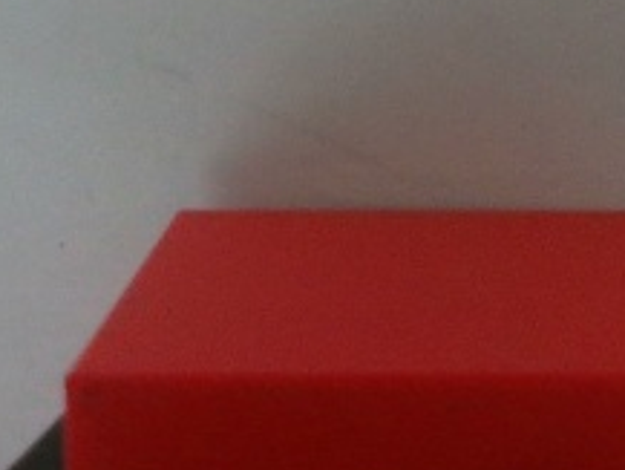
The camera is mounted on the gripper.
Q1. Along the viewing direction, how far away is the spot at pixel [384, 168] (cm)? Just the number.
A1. 13.1

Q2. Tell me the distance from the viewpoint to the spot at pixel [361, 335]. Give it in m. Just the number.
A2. 0.089

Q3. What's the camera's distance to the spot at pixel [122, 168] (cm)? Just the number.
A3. 13.3

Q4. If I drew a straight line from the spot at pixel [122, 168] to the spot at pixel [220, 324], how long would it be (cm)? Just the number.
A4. 4.5

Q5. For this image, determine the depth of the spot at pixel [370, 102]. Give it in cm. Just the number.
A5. 13.0

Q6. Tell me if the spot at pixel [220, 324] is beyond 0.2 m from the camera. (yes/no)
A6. no

